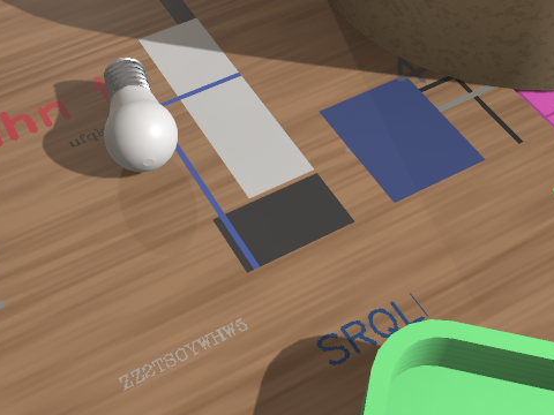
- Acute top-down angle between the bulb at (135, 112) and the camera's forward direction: 19°
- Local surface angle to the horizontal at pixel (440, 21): 79°
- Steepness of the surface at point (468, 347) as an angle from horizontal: 89°
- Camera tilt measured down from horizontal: 54°
